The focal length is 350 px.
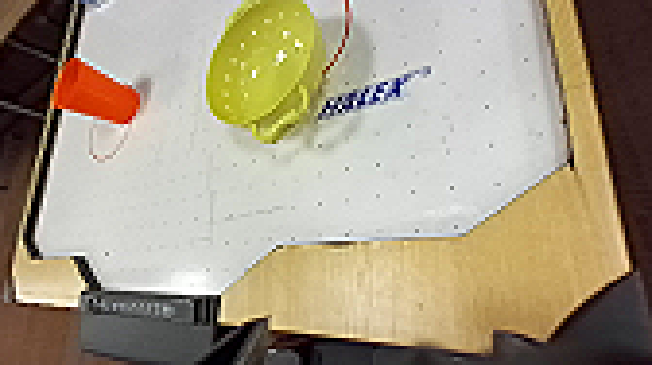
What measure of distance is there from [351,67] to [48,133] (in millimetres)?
668

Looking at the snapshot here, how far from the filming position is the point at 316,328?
0.272 metres

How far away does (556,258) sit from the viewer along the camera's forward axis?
19.5cm

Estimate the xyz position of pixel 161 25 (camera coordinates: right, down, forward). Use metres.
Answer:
(-0.251, -0.241, 0.535)

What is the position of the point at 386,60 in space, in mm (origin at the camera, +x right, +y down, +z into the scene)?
(50, -101, 288)

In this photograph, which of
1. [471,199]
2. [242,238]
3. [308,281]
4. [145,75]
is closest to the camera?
[471,199]

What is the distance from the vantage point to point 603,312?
19.9 centimetres

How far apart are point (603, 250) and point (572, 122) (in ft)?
0.240

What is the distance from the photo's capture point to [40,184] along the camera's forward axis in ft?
2.084

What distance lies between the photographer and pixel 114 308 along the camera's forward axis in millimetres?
399

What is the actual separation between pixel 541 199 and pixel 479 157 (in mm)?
44

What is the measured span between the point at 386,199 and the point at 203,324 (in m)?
0.217

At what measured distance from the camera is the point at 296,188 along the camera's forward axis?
12.12 inches

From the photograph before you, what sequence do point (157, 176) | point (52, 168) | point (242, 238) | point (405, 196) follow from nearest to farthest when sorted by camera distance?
point (405, 196)
point (242, 238)
point (157, 176)
point (52, 168)

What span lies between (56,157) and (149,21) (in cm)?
30.4

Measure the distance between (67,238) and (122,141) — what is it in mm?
177

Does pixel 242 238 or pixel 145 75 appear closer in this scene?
pixel 242 238

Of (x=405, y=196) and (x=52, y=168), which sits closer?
(x=405, y=196)

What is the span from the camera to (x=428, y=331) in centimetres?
22.6

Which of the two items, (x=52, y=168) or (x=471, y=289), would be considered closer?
(x=471, y=289)

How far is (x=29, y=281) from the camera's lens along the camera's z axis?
22.64 inches

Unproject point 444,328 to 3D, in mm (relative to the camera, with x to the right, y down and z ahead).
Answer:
(76, 93, 222)

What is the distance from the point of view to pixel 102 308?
412 millimetres
